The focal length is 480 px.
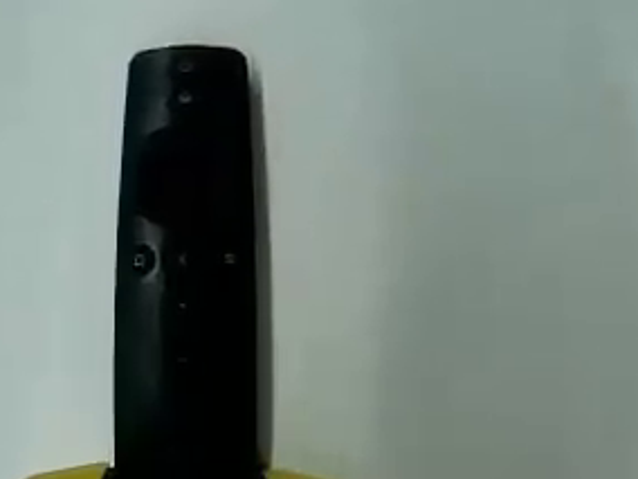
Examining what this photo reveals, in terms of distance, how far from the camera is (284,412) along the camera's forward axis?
12.7 cm

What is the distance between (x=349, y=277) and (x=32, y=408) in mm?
104

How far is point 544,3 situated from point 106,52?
17.9 cm

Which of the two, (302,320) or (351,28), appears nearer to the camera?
(302,320)

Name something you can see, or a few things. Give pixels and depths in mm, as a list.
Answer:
- remote control (187,295): 112 mm

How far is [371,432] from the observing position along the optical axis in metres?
0.129

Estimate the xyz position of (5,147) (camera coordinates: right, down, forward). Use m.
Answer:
(-0.106, -0.033, 0.135)

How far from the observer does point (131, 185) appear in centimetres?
11.8

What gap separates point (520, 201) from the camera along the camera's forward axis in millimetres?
148

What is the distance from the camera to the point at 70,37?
146mm

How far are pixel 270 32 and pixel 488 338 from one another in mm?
121

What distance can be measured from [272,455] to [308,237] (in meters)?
0.063

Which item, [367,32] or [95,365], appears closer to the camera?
[95,365]

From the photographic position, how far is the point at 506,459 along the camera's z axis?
0.130 meters

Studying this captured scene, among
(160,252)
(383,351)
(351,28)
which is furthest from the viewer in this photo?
(351,28)

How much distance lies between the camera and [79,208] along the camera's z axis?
133 millimetres

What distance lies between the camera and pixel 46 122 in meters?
0.138

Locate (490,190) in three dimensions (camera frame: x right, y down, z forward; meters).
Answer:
(0.057, -0.015, 0.147)
